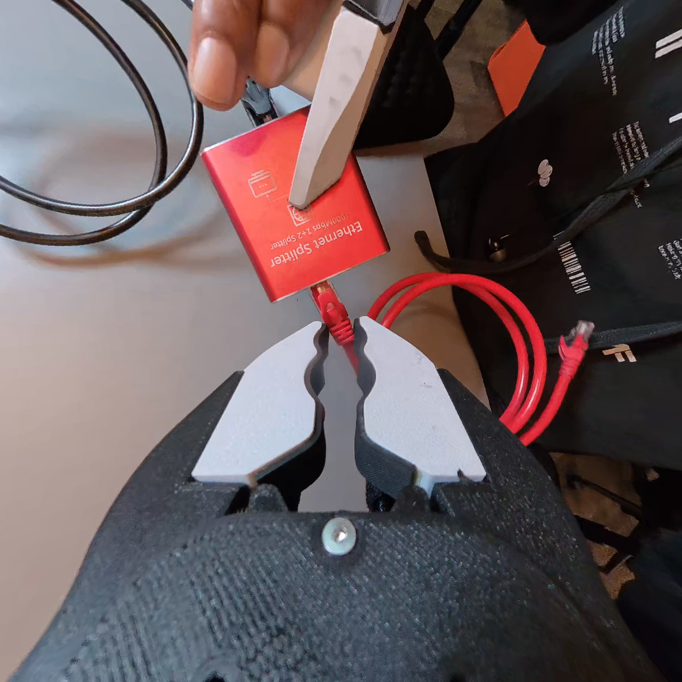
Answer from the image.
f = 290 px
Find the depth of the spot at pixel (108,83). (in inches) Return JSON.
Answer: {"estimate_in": 7.0}
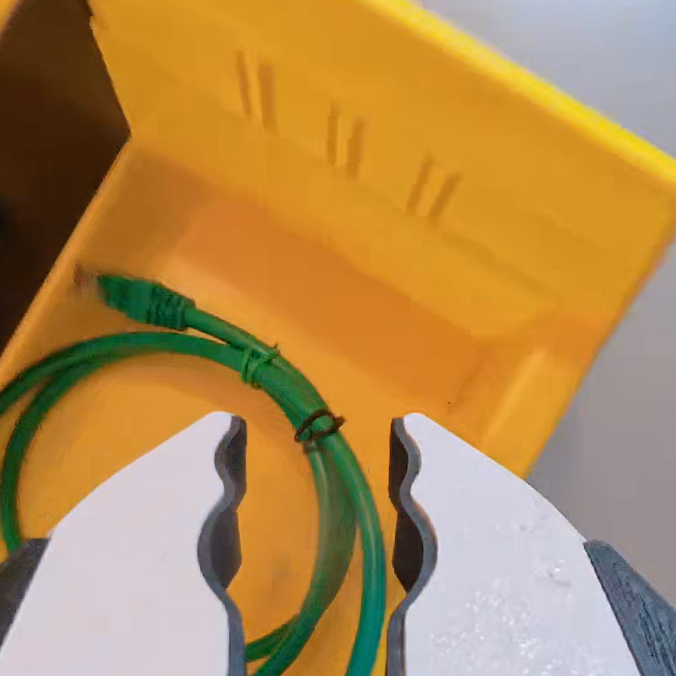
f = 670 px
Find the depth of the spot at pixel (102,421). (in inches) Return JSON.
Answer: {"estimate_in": 8.3}
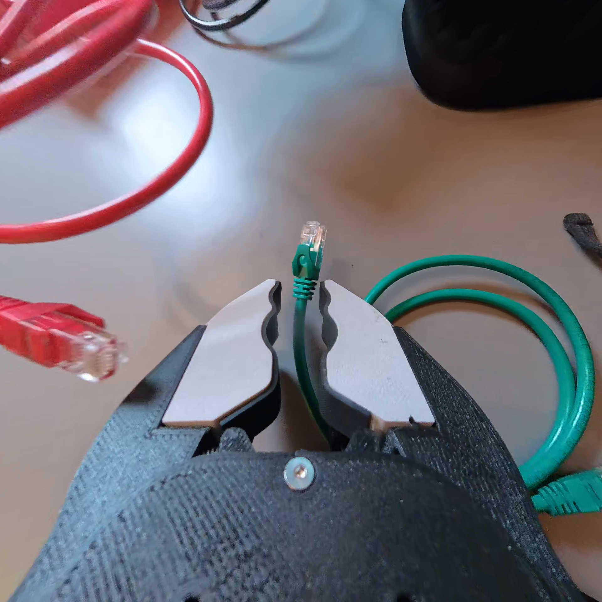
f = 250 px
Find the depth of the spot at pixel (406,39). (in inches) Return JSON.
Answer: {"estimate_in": 7.3}
